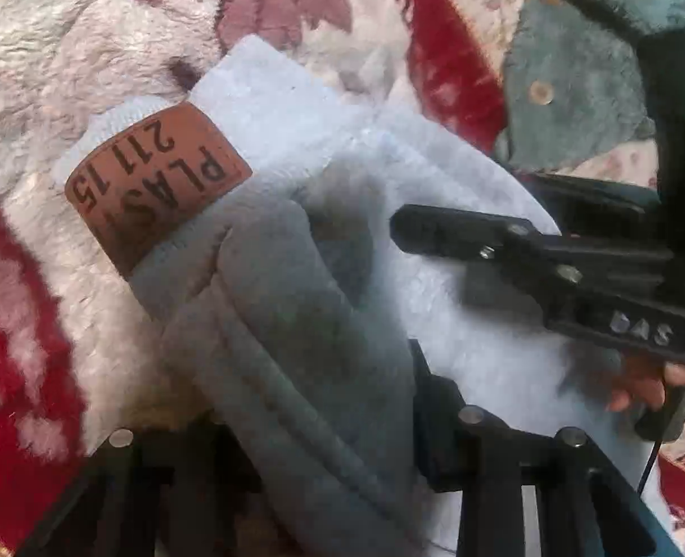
> distance from camera to the grey-green fleece garment at pixel [575, 66]? Tell me briefly.
259mm.
> distance from camera to pixel [356, 450]? Tell me briefly.
86mm.
> distance from camera to pixel [242, 286]? Tell me briefly.
88mm.
